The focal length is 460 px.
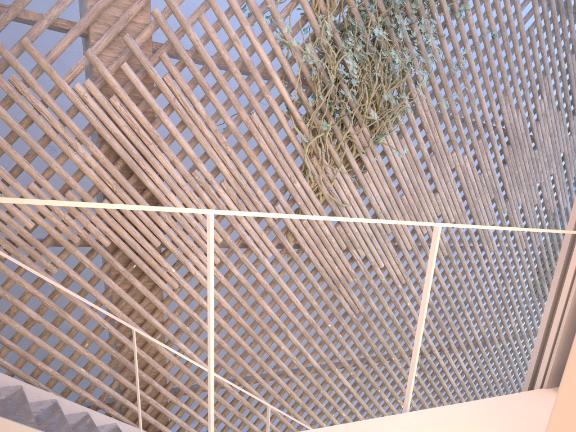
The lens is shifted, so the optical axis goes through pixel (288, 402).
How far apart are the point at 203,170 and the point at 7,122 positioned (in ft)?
2.53

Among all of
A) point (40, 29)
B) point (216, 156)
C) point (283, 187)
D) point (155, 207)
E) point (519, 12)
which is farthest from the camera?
point (519, 12)

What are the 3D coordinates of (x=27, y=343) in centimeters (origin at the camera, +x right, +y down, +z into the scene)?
(-191, -43, 339)

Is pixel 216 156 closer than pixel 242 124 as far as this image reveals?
Yes

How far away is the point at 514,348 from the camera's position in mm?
4156

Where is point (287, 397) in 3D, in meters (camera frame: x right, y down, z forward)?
(0.00, -0.03, 2.98)

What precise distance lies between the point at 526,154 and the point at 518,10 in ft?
2.78

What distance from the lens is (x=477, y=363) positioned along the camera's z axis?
3942 millimetres

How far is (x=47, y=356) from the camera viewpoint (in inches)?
82.3

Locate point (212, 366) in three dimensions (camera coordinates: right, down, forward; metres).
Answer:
(-0.16, -0.07, 0.96)

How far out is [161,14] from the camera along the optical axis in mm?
1819

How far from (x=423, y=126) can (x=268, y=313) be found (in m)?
1.46

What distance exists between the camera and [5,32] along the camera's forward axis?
273cm

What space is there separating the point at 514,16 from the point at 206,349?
2.84m

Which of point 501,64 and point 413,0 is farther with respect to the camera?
point 501,64

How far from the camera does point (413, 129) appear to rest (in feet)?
8.86

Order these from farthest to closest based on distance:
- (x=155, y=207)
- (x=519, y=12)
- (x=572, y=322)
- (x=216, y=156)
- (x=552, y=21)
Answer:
1. (x=552, y=21)
2. (x=519, y=12)
3. (x=216, y=156)
4. (x=572, y=322)
5. (x=155, y=207)

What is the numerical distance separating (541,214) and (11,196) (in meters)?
3.67

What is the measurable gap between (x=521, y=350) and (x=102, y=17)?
3.90 meters

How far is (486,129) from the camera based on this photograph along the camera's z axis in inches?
121

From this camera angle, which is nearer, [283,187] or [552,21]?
[283,187]

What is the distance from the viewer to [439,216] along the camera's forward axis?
10.3 ft

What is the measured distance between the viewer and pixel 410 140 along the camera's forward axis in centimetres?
269
